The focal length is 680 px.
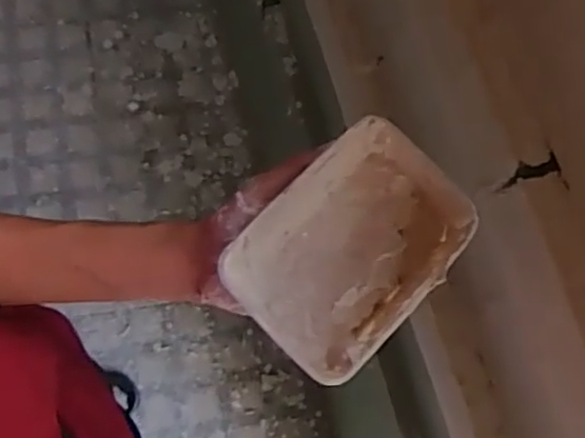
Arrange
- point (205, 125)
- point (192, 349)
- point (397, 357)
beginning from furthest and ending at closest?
point (205, 125), point (192, 349), point (397, 357)

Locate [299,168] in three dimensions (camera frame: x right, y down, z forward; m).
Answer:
(0.005, -0.034, 0.462)

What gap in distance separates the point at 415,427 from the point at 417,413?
0.024 m

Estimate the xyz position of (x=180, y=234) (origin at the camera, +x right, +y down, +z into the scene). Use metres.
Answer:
(-0.078, 0.011, 0.476)

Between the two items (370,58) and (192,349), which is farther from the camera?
(192,349)

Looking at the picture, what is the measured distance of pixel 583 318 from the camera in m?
0.564

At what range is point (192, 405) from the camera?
1.514m

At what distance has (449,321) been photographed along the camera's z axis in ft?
2.642

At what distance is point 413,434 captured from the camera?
3.405 ft

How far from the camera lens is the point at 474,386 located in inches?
31.29

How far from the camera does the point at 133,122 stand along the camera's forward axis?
1.682m

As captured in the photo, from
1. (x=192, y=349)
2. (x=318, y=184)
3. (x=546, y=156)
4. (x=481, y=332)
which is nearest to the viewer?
(x=318, y=184)

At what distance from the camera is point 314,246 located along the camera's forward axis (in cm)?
48.9

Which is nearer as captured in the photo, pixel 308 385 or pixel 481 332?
pixel 481 332

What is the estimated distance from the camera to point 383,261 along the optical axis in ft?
1.586

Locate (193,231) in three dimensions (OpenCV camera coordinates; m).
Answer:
(-0.070, 0.009, 0.477)

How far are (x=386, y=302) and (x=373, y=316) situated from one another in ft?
0.047

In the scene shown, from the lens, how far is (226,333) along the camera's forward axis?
61.55 inches

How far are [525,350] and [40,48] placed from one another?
55.42 inches

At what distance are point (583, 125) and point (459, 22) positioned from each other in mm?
178

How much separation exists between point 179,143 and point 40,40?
1.415 ft

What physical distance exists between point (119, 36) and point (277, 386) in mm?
959

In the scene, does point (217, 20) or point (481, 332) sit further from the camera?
point (217, 20)
